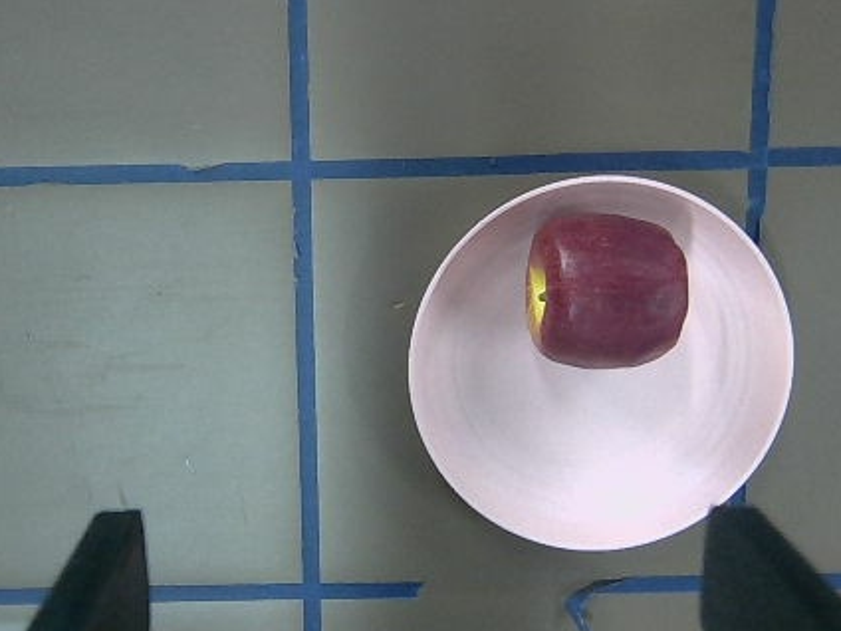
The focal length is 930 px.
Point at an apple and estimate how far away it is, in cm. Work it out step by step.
Position in the image: (605, 272)
Opposite edges: (526, 290), (687, 290)
Span in the image = 687 - 526 = 161 px
True span ≈ 7.5 cm
Depth = focal length * true span / span in the image = 930 * 7.5 / 161 = 43.3 cm
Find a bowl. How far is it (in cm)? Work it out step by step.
Position in the image: (588, 461)
Opposite edges: (409, 362), (792, 362)
Span in the image = 792 - 409 = 383 px
True span ≈ 19.5 cm
Depth = focal length * true span / span in the image = 930 * 19.5 / 383 = 47.3 cm
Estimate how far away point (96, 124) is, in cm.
48.1
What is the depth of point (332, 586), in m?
0.524
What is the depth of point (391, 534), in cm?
51.8
